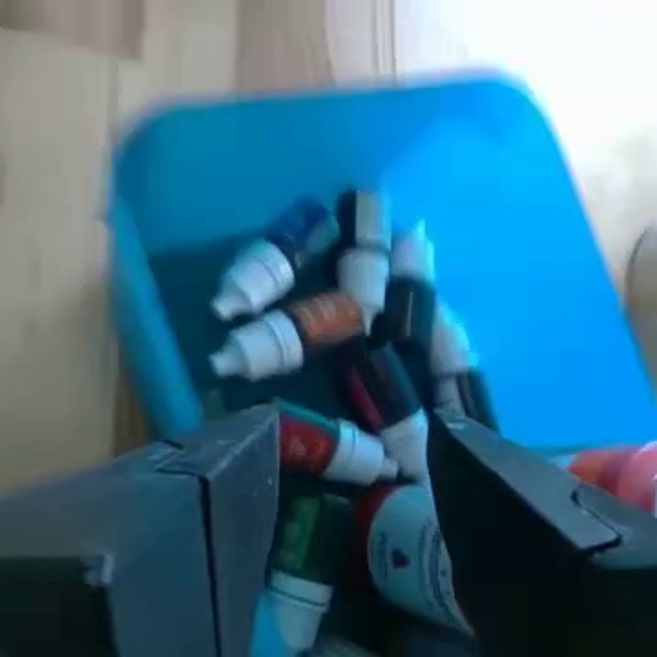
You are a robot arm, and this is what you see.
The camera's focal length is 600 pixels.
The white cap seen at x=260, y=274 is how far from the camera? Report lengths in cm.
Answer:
Roughly 17.4cm.
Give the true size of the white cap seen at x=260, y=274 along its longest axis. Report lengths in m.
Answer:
Roughly 0.026m.
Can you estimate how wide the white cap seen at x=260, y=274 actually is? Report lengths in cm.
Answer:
Roughly 1.5cm.
